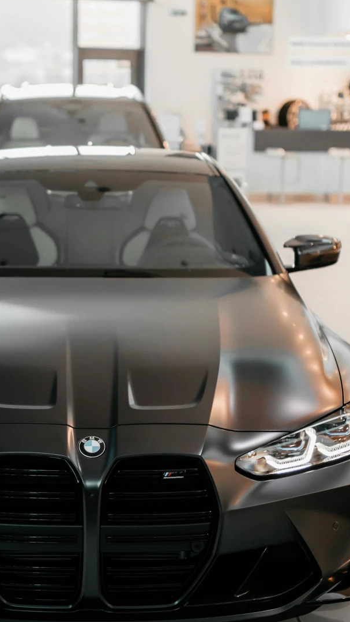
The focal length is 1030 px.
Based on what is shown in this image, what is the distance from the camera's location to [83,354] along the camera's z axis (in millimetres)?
2599

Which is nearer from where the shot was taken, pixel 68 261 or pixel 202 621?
pixel 202 621

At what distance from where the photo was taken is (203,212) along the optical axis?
3747 millimetres

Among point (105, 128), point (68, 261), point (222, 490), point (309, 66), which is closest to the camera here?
point (222, 490)

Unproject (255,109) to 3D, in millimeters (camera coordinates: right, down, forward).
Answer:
(1506, -3799, 19376)

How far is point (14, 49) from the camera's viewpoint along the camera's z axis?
58.7 ft

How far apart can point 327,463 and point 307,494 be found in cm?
10

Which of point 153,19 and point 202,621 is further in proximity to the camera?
point 153,19

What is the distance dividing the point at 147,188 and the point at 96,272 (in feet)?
1.86

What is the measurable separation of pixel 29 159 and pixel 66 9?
1533 centimetres

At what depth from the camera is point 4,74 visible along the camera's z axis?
58.8 ft

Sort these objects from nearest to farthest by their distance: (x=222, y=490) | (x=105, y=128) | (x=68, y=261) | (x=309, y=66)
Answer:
(x=222, y=490) < (x=68, y=261) < (x=105, y=128) < (x=309, y=66)

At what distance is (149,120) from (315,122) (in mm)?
9201

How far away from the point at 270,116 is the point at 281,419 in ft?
58.3

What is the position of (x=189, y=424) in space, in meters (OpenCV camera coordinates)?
(0.03, 0.26, 2.37)

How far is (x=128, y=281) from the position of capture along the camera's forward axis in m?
3.18

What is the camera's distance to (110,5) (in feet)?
60.8

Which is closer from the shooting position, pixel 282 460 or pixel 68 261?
pixel 282 460

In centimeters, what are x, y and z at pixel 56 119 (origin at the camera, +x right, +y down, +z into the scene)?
(-86, -139, 736)

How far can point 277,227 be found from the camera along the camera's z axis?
12.4 meters

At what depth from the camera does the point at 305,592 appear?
2480mm

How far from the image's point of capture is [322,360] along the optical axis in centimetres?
278

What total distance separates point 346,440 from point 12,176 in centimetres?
166
